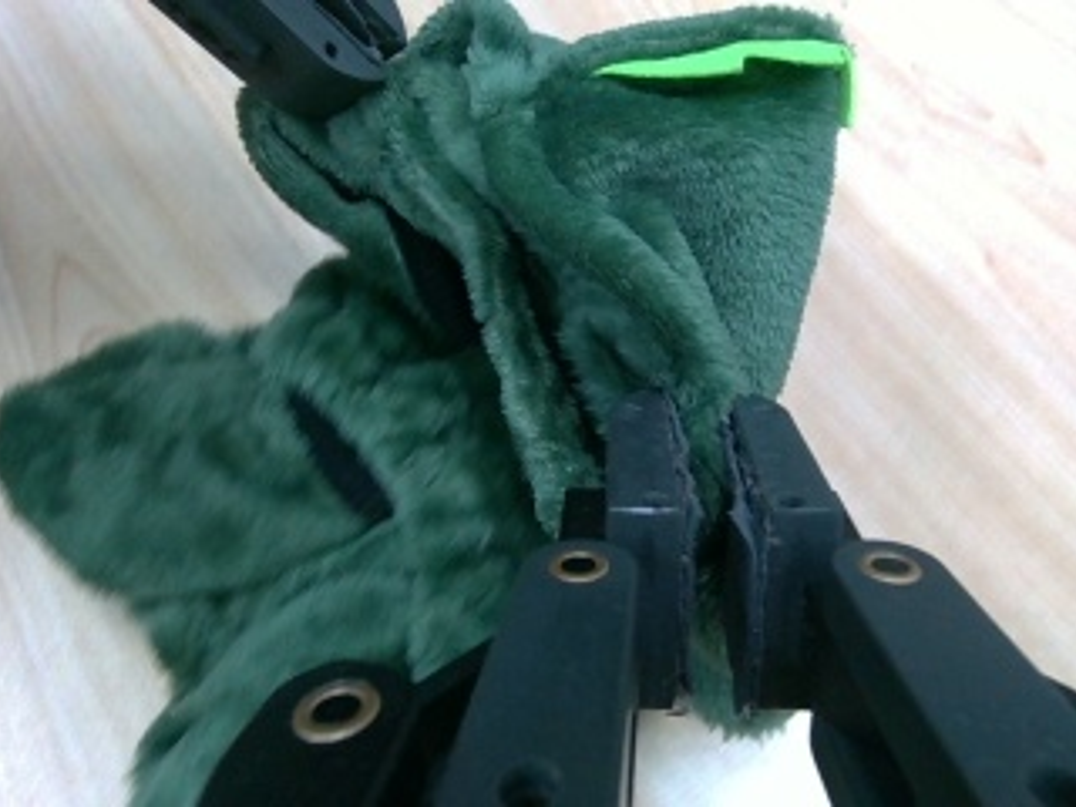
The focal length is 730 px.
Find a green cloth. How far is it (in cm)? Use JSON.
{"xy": [294, 479], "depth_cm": 15.7}
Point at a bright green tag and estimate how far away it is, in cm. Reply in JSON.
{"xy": [714, 62], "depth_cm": 11.5}
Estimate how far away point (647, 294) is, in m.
0.108
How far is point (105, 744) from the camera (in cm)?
15.1
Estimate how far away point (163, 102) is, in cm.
23.8
